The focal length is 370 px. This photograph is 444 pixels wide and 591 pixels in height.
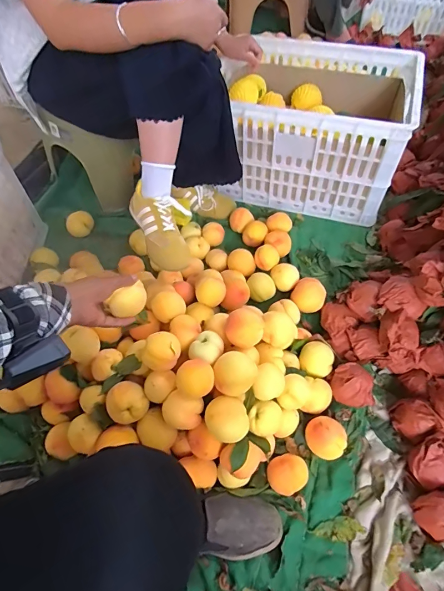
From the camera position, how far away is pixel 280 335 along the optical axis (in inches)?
27.90

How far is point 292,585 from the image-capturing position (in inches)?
24.24

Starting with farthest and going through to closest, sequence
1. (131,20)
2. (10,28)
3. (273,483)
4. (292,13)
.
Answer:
(292,13) > (10,28) > (273,483) > (131,20)

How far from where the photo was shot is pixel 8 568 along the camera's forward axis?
1.006 ft

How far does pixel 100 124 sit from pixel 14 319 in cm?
63.4

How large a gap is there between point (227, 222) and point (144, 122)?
1.369 feet

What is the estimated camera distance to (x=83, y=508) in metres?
0.33

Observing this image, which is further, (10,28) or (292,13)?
(292,13)

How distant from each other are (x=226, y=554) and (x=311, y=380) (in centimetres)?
34.3

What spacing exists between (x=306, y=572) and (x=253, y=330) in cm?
41.9

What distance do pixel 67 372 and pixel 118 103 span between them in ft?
1.84

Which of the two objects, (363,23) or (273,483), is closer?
(273,483)

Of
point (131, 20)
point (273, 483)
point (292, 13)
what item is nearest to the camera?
point (131, 20)

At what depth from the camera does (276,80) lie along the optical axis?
44.01 inches

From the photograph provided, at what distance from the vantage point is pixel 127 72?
68.9cm

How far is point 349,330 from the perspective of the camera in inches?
31.38

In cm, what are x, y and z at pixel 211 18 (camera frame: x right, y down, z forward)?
(-1.7, -46.0, 61.0)

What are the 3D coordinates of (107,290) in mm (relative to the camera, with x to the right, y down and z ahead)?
(-170, -8, 546)

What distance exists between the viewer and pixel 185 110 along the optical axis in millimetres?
750

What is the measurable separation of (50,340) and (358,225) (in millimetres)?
902

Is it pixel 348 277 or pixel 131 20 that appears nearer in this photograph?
pixel 131 20

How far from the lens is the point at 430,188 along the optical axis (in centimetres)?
97.0

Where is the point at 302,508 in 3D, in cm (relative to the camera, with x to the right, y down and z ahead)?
(14.5, 38.6, 66.7)
